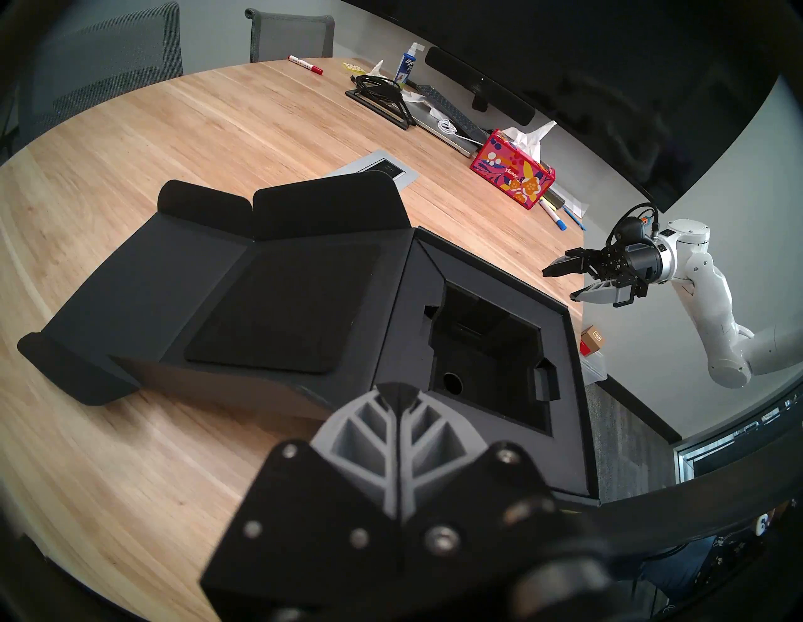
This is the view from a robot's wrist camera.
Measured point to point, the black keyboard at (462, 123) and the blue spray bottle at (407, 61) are 32.1 cm apart.
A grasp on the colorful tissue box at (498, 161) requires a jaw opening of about 11.9 cm.
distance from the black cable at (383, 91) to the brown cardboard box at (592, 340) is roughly 148.8 cm
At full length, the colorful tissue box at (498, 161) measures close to 22.5 cm.
